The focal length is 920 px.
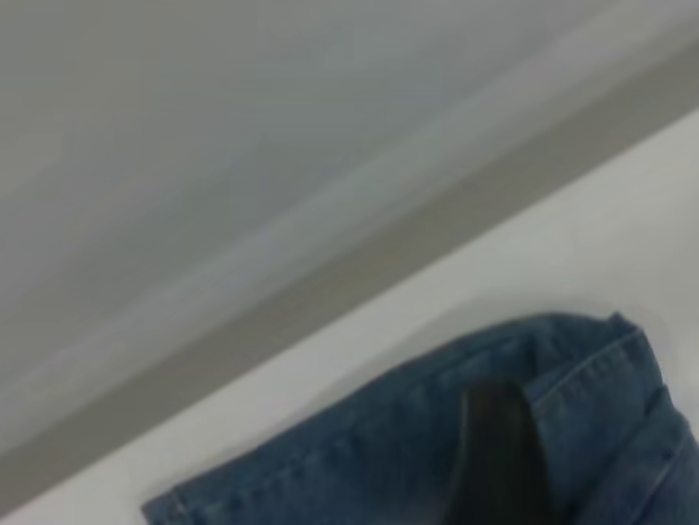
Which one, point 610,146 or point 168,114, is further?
point 610,146

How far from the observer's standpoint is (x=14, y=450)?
1.737 ft

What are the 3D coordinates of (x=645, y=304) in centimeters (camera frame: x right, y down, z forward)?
(16.0, 2.3, 50.0)

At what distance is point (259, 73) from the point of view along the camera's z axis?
0.40m

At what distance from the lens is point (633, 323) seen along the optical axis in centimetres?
49.7

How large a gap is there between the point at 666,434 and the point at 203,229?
0.26 metres

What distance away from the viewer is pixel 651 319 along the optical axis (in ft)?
1.63

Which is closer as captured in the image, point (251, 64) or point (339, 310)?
point (251, 64)

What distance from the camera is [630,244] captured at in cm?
51.3

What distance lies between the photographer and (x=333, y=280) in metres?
0.55

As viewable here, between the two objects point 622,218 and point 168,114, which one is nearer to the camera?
point 168,114

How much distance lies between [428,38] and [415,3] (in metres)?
0.02

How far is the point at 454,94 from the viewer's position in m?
0.49

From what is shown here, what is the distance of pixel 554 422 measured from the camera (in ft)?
1.57

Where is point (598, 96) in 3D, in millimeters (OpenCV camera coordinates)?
(153, -103, 568)

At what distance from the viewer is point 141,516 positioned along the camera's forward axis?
0.50 m

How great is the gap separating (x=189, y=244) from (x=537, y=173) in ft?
0.69

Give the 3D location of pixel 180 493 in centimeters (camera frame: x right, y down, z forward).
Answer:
(-8.9, 12.3, 49.9)

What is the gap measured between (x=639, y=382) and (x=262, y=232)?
0.704 feet

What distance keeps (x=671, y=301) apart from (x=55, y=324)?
323 millimetres

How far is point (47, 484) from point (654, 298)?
345 mm
